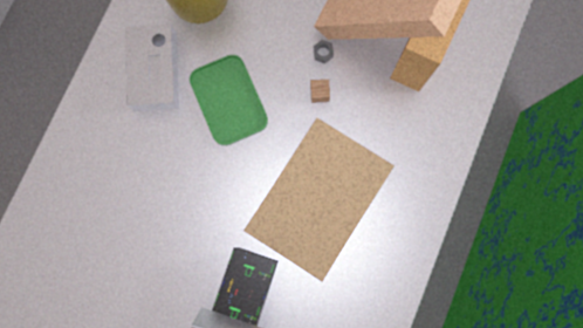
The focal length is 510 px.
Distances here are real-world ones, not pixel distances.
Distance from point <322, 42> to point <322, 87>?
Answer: 3 inches
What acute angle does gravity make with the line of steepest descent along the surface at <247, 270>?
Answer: 90°
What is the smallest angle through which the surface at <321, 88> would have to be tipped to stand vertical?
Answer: 90°
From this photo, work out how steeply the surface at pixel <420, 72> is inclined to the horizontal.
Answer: 90°
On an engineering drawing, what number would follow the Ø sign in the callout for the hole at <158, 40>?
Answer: 1 inch
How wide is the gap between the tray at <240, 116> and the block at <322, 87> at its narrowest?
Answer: 3 inches
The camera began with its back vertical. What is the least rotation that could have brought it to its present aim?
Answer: 81°
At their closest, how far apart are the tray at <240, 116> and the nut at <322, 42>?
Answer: 4 inches
